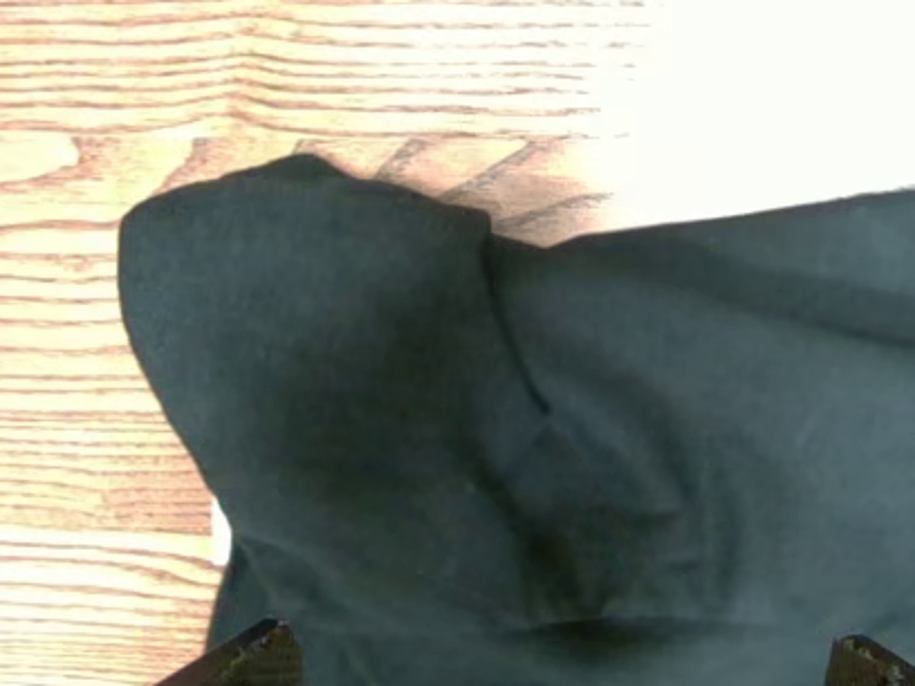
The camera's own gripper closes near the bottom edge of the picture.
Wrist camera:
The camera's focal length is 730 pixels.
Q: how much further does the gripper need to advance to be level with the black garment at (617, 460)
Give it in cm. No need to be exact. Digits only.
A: 11
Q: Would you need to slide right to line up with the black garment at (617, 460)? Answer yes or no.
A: yes
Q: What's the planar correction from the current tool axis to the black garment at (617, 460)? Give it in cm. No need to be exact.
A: right 2, down 4
